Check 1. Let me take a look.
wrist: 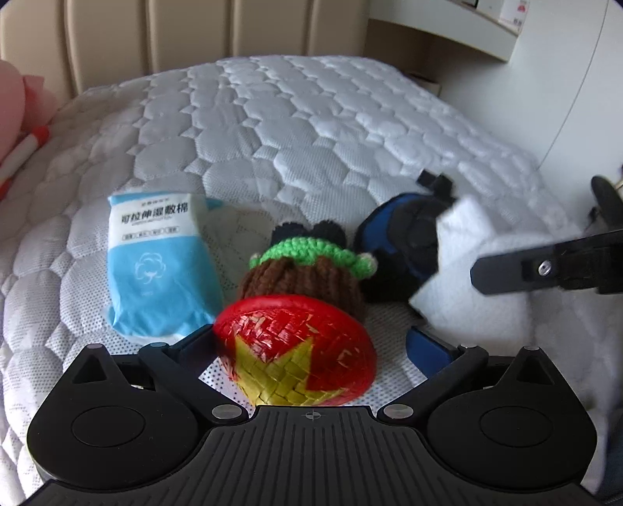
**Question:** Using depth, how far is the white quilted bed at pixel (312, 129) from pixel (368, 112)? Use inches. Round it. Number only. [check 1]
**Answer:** 4

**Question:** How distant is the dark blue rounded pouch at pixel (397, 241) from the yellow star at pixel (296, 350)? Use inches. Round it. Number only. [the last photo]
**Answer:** 5

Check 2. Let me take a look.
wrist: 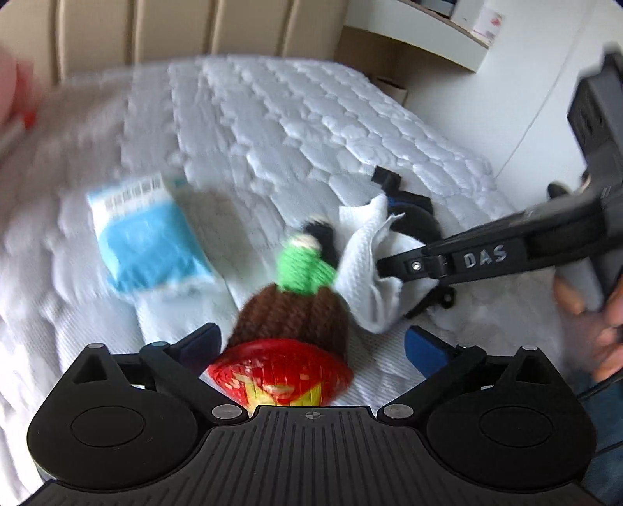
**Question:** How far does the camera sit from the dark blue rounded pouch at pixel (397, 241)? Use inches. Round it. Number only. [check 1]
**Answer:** 8

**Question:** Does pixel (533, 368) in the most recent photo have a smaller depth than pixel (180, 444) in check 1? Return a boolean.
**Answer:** false

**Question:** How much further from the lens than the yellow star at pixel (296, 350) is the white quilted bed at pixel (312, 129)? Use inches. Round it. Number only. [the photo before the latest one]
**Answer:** 9

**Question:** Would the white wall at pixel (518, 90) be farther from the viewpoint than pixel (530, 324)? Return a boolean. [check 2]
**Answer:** true

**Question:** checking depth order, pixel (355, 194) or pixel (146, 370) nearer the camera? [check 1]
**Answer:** pixel (146, 370)

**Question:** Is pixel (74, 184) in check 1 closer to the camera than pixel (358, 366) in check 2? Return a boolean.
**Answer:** false

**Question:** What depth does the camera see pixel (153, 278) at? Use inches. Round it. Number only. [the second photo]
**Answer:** 6

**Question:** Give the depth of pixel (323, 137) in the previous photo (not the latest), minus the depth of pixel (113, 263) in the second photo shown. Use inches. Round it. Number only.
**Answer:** 6

